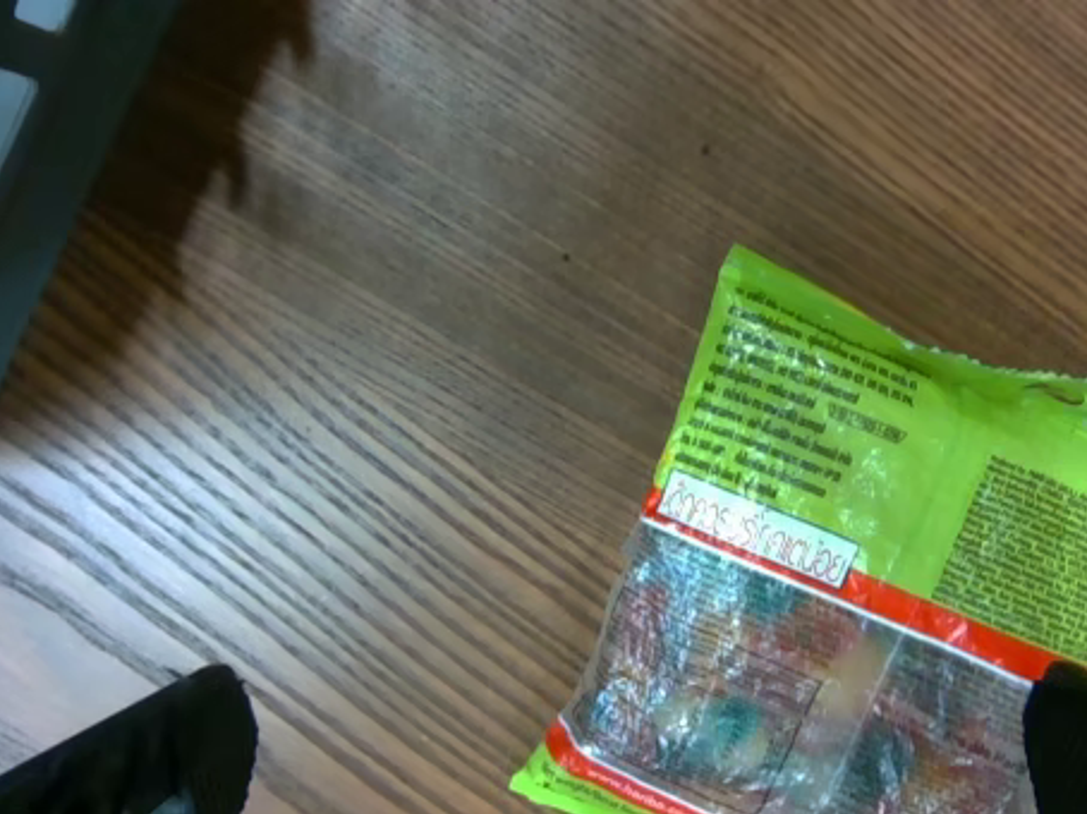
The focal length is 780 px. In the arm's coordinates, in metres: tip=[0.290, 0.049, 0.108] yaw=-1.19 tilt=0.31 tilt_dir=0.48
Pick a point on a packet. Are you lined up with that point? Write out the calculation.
Packet: pixel (925, 515)
Where the gripper would land: (654, 506)
Gap right in the image: about 0.066 m
Gap up in the image: about 0.001 m
Image right, in the arm's axes = (cos(yaw), sin(yaw)) = (cos(-1.19), sin(-1.19)) = (0.372, -0.928)
Image up, in the arm's axes = (-sin(yaw), cos(yaw)) = (0.928, 0.372)
Move = gap right * image right + gap up * image up = 0.066 * (0.372, -0.928) + 0.001 * (0.928, 0.372) = (0.025, -0.061) m
New position = tip + move = (0.290, 0.049) + (0.025, -0.061) = (0.315, -0.012) m
Distance to move = sqrt(0.025^2 + (-0.061)^2) = 0.066 m
Lined up (within 0.02 m)? 0.066 >= 0.02, so no
